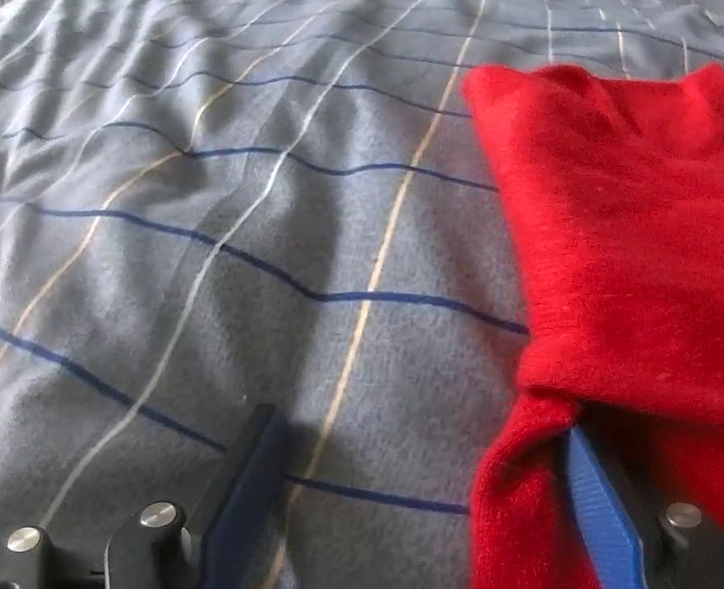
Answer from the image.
Q1. From the camera's point of view, is the grey-blue checked bedspread at (164,258) more than 0.2 meters away? Return a boolean. Answer null if you can't see it.
A1. false

